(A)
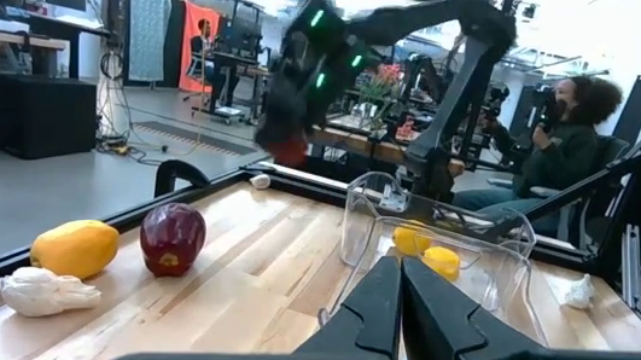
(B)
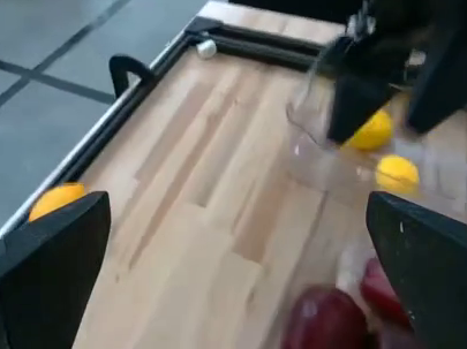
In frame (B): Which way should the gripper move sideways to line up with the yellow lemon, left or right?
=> Left.
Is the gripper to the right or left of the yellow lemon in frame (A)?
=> Left.
